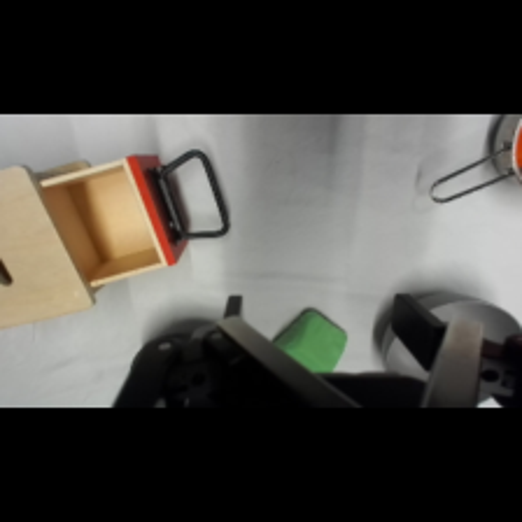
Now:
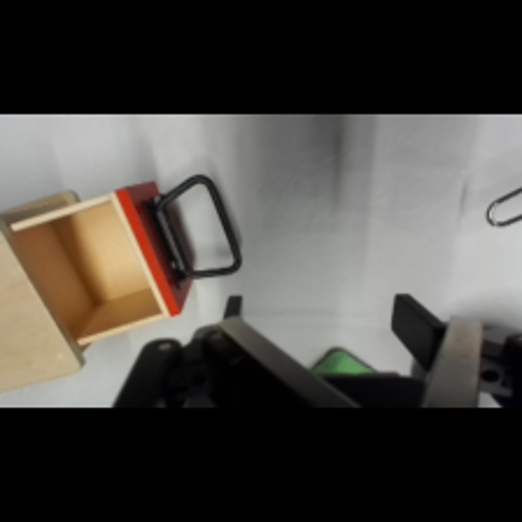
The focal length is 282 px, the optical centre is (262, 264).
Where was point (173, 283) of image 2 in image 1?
[171, 241]
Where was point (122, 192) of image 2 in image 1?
[132, 158]
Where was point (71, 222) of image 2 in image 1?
[84, 188]
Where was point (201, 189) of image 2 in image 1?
[197, 163]
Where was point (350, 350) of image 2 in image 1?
[322, 311]
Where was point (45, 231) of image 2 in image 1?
[63, 194]
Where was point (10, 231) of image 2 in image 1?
[40, 186]
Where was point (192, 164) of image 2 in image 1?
[190, 141]
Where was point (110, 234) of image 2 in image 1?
[118, 199]
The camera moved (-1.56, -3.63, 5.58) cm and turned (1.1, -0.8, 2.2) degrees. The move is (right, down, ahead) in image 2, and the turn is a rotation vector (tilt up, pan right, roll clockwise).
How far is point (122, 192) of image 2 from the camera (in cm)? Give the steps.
Same point in image 1: (132, 158)
Lens distortion: small
Corrected for the turn = (132, 158) rotated by (-1.1, 0.8, -2.2) degrees = (134, 170)
Disparity in y = 170 - 192 = -22 px
Pixels from centre = 170 - 264 = -94 px
Depth = (focal length * move down - pixels from centre * move ahead) / disparity = (282 * (-3.63) - (-94) * 5.58) / (-22) = (-1023.66 - (-524.52)) / (-22) = -499.14 / (-22) = 22.7 cm
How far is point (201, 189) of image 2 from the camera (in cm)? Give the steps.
Same point in image 1: (197, 163)
Lens distortion: small
Corrected for the turn = (197, 163) rotated by (-1.1, 0.8, -2.2) degrees = (198, 172)
Disparity in y = 172 - 189 = -17 px
Pixels from centre = 172 - 264 = -92 px
Depth = (focal length * move down - pixels from centre * move ahead) / disparity = (282 * (-3.63) - (-92) * 5.58) / (-17) = (-1023.66 - (-513.36)) / (-17) = -510.3 / (-17) = 30.0 cm
